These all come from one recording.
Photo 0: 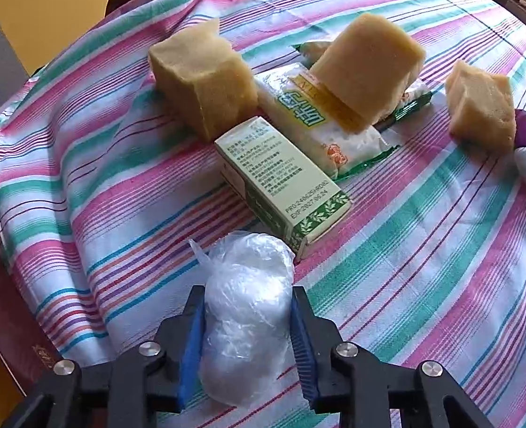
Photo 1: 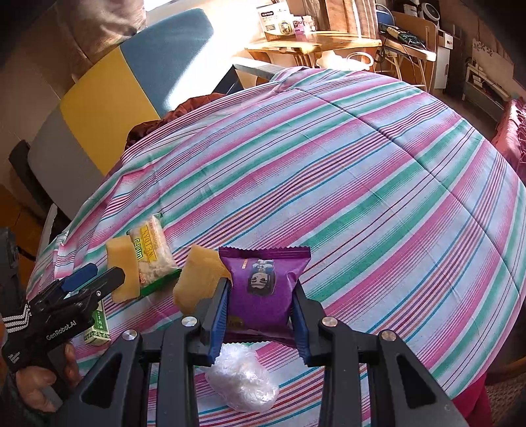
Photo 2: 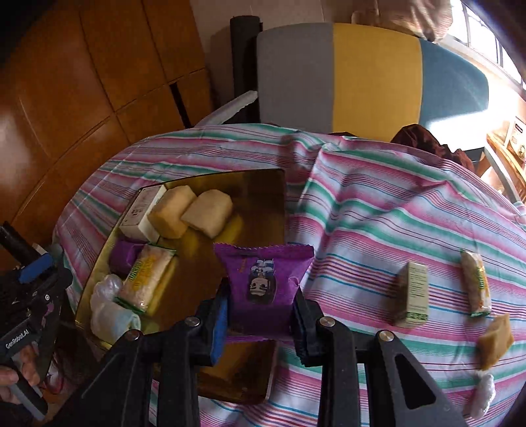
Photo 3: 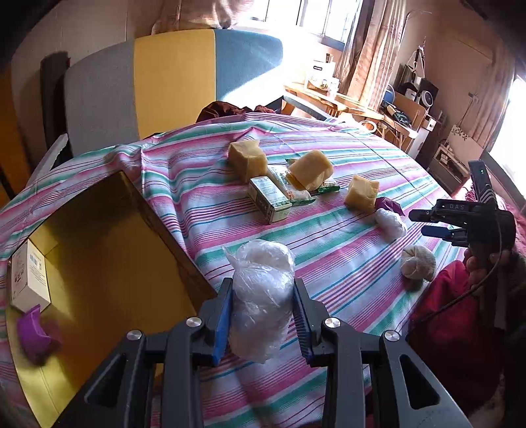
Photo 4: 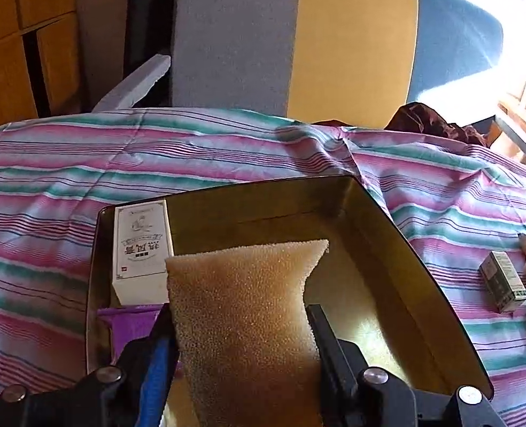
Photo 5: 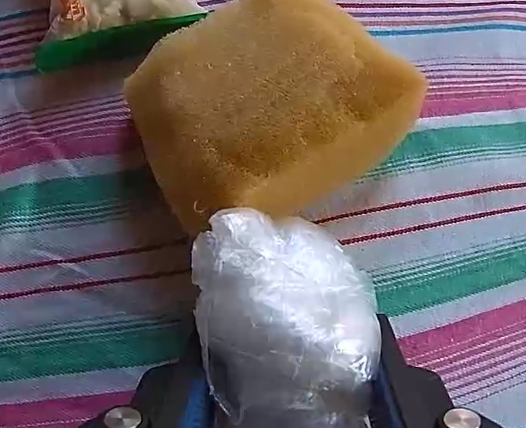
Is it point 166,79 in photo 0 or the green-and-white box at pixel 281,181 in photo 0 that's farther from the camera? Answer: Point 166,79 in photo 0
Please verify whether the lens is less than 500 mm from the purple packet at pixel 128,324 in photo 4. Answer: Yes
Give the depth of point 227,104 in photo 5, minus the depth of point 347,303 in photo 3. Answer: -101 mm
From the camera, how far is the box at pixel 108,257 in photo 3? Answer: Around 214 mm
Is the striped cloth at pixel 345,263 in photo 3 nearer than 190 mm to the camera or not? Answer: No
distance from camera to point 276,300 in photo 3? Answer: Around 106 mm
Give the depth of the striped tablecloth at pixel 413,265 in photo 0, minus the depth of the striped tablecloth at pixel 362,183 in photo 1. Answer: -58 mm
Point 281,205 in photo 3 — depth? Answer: Around 271 mm
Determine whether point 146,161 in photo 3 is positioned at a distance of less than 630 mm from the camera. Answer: Yes
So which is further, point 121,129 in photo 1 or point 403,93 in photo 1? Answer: Point 121,129 in photo 1
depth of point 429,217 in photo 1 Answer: Around 159 mm
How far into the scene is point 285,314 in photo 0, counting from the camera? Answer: Around 109 mm
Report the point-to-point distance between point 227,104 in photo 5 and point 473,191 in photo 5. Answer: Around 87 mm
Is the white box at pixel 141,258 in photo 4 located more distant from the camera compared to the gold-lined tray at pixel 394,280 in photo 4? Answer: No
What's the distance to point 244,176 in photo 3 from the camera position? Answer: Around 324 mm
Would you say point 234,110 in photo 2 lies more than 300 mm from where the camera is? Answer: Yes
